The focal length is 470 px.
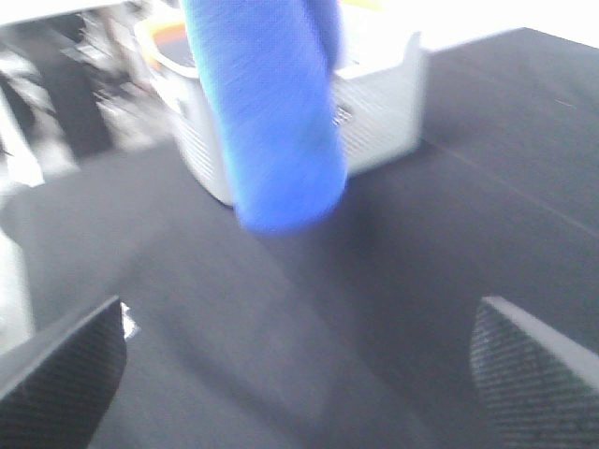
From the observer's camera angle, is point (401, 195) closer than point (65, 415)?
No

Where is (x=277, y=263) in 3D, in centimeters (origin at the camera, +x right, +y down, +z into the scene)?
(-2.1, 5.3, 45.2)

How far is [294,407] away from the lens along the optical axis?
34.6cm

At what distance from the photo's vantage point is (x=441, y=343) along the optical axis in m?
0.377

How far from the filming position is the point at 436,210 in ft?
1.605

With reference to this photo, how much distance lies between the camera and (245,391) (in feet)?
1.177

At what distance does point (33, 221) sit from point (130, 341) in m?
0.219

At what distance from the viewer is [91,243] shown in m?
0.488

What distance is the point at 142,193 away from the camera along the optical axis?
0.540 meters

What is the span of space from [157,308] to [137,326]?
0.023 metres

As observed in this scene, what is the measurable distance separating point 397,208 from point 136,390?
0.981ft

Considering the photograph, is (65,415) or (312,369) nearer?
(65,415)

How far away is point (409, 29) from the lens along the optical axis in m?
0.474

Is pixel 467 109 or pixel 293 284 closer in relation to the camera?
pixel 293 284

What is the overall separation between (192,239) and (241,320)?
0.115 meters

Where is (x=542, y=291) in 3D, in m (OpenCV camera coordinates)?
(0.210, 0.072, 0.408)

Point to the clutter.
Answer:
(66, 66)

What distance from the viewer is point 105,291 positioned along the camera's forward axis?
44.1cm
